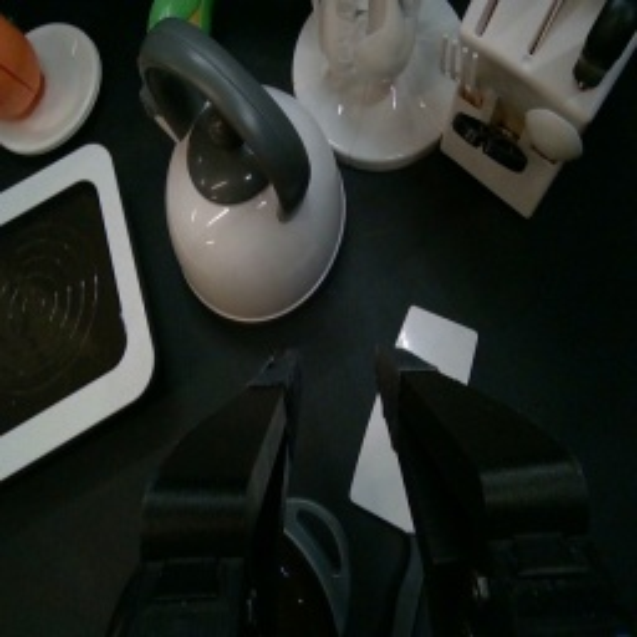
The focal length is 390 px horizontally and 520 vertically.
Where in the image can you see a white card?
[376, 466]

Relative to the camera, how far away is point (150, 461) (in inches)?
9.85

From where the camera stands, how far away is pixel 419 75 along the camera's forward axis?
275 millimetres

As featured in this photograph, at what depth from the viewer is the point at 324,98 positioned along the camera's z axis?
0.286 m

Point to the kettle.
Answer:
[245, 212]

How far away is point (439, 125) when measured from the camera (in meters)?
0.270

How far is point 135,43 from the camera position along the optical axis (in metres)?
0.335

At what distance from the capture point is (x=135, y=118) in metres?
0.314

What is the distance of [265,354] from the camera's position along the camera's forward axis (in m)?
0.258
